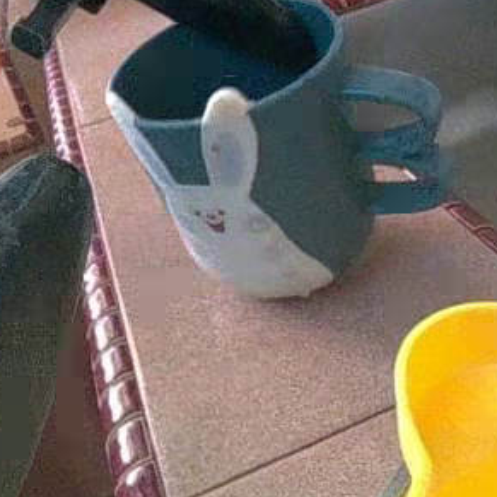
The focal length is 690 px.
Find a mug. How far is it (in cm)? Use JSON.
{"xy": [253, 157], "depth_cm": 20.8}
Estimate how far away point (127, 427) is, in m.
0.230
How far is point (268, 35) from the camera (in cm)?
24.6
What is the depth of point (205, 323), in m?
0.266
